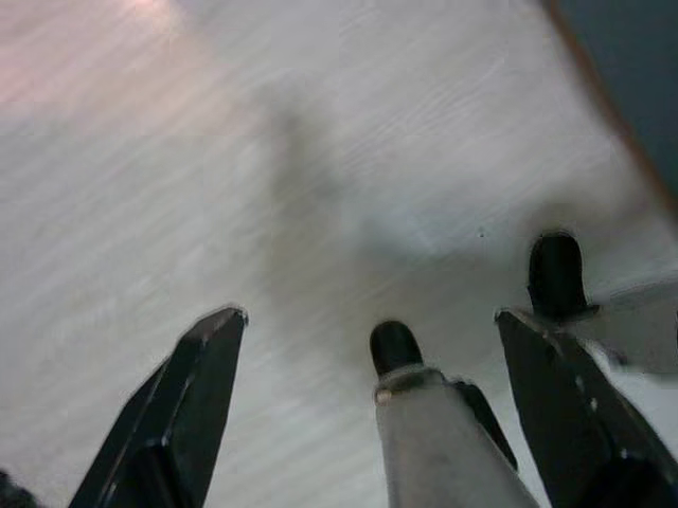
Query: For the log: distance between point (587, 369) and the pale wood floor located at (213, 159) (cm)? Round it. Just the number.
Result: 58
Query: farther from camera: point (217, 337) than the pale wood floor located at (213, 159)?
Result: nope
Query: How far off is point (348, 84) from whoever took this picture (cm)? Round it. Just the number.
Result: 58
